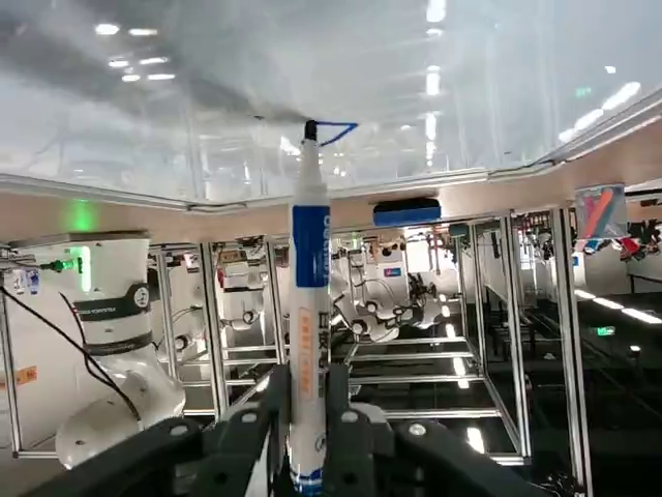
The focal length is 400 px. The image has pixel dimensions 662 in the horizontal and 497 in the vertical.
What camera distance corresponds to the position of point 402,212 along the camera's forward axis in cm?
64.0

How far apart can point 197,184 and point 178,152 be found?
81 mm

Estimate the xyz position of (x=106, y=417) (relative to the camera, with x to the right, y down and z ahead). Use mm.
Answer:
(-380, 274, 667)

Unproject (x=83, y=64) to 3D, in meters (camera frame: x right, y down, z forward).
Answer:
(-0.058, -0.044, 0.092)

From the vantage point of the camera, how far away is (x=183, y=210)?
0.339 meters

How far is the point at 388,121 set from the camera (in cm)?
16.1

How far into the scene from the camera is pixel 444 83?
0.124m

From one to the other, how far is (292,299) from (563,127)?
0.162 meters

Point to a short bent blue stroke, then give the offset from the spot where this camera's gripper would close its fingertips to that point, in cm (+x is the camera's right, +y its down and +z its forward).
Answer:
[353,125], offset (1.7, -10.3, 0.6)

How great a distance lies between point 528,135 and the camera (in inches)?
8.09

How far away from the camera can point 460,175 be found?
0.324m

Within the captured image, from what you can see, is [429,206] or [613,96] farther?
[429,206]

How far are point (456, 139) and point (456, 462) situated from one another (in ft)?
0.516

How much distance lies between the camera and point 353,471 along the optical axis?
79 millimetres

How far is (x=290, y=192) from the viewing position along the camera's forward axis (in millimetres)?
332

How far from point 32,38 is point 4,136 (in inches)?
2.68

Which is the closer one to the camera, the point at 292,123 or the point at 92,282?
the point at 292,123

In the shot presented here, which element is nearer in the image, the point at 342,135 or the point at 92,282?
the point at 342,135
